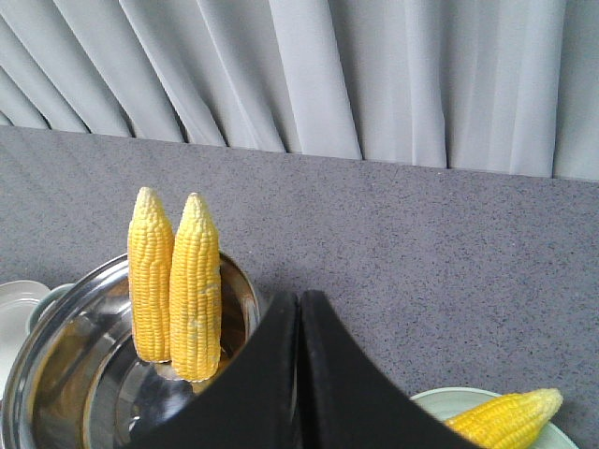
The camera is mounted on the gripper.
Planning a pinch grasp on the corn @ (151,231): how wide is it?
Around 1.5 inches

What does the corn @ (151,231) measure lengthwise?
Around 6.9 inches

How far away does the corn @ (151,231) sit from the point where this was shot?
Around 16.7 inches

